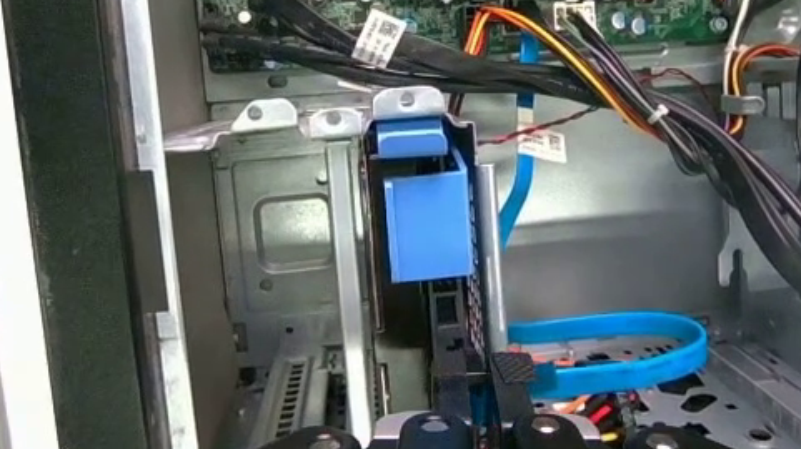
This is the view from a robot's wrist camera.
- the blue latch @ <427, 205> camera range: 0.162 metres
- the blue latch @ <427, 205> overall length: 0.039 metres
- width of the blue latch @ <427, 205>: 0.021 metres
